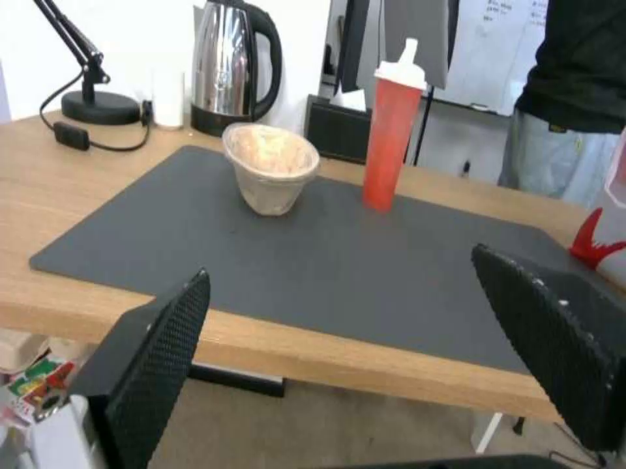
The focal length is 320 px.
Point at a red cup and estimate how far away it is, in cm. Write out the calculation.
Position in the image: (396, 106)
Opposite edges: (368, 142), (406, 150)
Apparent size = sqrt((406 - 368)^2 + (150 - 142)^2) = 39 px
Actual size ≈ 6.5 cm
Depth = focal length * actual size / apparent size = 320 * 6.5 / 39 = 53.3 cm
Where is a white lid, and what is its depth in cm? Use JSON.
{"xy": [403, 72], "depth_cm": 50.8}
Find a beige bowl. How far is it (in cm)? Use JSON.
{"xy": [274, 161], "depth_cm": 58.1}
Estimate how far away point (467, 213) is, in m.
0.679
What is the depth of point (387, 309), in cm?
36.6
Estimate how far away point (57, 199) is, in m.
0.415
